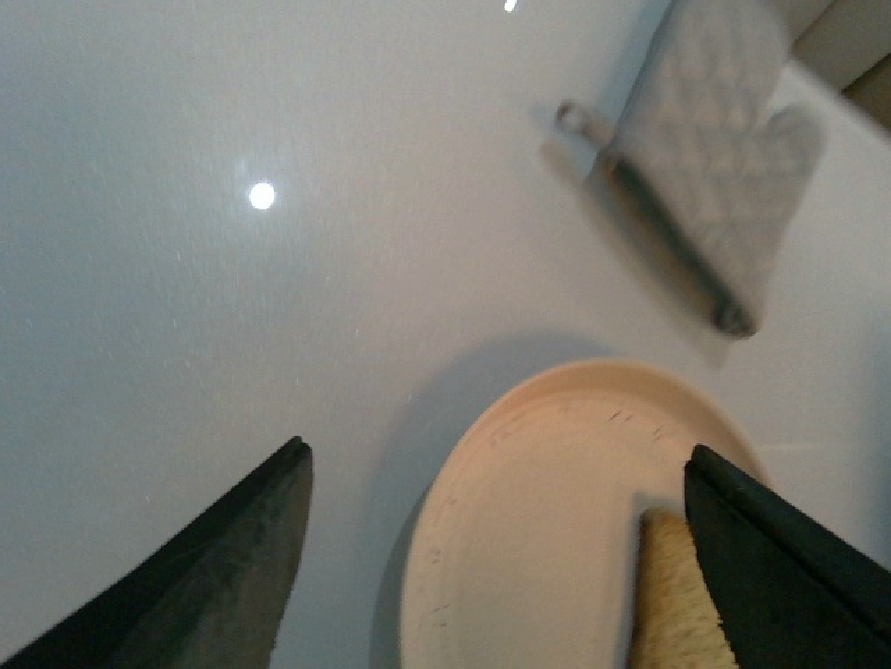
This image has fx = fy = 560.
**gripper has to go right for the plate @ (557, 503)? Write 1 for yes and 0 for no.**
1

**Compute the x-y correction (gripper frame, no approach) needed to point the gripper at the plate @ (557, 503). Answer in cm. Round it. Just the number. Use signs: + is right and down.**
5, 13

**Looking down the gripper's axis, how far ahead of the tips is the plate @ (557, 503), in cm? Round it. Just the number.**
11

